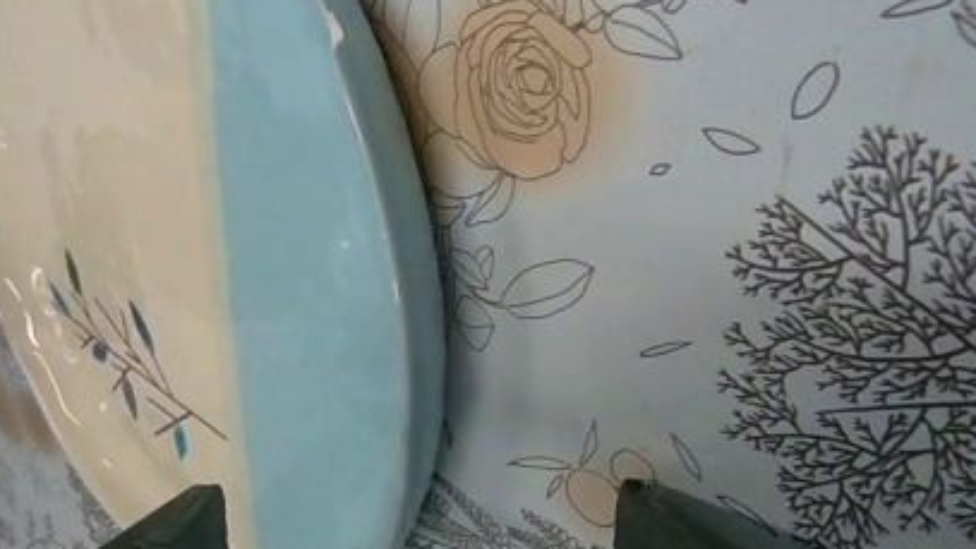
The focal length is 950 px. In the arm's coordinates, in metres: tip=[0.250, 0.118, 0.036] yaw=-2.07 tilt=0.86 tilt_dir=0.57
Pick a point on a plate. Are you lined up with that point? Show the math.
Plate: at (171, 128)
Spot straight below the gripper: (526, 445)
Error right in the image ≈ -0.094 m
Error up in the image ≈ 0.041 m
Image right, in the arm's axes = (cos(yaw), sin(yaw)) = (cos(-2.07), sin(-2.07)) = (-0.479, -0.878)
Image up, in the arm's axes = (-sin(yaw), cos(yaw)) = (0.878, -0.479)
Move = error right × image right + error up × image up = -0.094 × (-0.479, -0.878) + 0.041 × (0.878, -0.479) = (0.081, 0.063) m
Goal = tip + move = (0.250, 0.118) + (0.081, 0.063) = (0.331, 0.181) m
Distance to move = √(0.081² + 0.063²) = 0.103 m
Lined up (within 0.02 m)? 0.103 ≥ 0.02, so no
